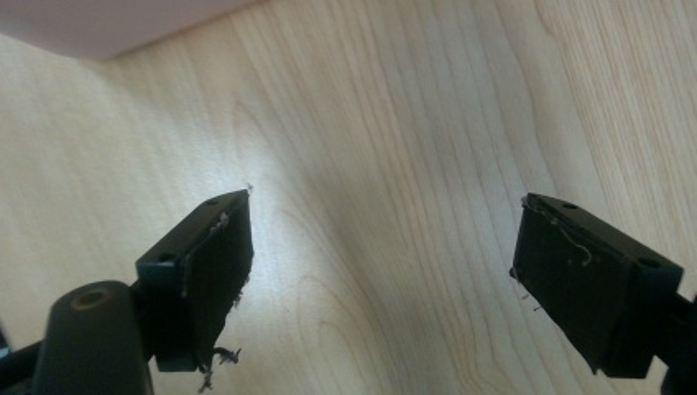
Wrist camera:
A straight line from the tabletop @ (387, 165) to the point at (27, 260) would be 15.3 centimetres long.
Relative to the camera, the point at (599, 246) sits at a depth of 6.9 centimetres.
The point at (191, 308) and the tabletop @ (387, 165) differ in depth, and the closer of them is the point at (191, 308).
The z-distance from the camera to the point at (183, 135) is 14.4 centimetres.
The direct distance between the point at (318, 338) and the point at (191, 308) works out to 9.7 centimetres.
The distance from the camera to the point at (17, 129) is 14.1 centimetres.
